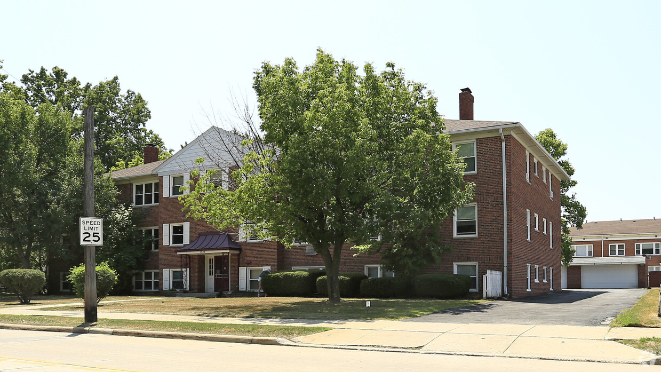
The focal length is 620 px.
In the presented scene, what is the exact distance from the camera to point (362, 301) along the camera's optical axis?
2383 centimetres

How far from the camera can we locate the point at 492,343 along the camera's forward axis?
1185 cm

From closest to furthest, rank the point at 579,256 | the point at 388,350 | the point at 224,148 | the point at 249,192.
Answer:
the point at 388,350 < the point at 249,192 < the point at 224,148 < the point at 579,256

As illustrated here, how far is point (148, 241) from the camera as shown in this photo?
39.2 metres

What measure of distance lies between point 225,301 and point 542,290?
17.5m

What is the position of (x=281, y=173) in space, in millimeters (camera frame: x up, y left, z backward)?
(428, 1639, -20703)

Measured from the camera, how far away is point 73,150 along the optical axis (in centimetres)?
3756

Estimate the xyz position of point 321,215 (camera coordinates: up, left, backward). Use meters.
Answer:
(-1.08, 0.31, -22.38)

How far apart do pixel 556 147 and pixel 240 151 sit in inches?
1066

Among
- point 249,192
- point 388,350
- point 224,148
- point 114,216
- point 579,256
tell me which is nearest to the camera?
point 388,350

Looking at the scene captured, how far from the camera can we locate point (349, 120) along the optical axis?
2097 centimetres

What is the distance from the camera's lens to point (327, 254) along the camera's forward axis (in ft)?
75.9

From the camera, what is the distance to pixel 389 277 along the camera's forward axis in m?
28.2

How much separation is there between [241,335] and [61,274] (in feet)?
104

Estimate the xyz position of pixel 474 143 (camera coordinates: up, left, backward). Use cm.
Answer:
(193, -659, -2834)

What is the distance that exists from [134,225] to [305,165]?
72.2 feet

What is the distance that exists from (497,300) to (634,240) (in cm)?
4135

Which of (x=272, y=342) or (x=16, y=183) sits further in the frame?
(x=16, y=183)

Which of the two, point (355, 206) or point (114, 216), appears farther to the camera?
point (114, 216)

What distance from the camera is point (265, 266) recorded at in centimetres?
3378

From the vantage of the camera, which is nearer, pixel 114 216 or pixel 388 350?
pixel 388 350

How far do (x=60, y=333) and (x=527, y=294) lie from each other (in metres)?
21.6

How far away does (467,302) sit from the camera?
2323cm
